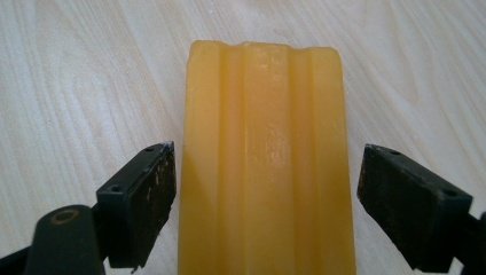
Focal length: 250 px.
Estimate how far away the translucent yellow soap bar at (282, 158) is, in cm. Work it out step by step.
Physical size ~ 7.1 cm
Edges: (182, 158), (346, 158)
Size in the image = 346 - 182 = 164 px
Depth = focal length * physical size / size in the image = 250 * 7.1 / 164 = 10.8 cm
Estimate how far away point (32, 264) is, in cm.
4.8
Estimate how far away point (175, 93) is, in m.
0.136
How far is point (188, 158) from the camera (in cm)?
10.3
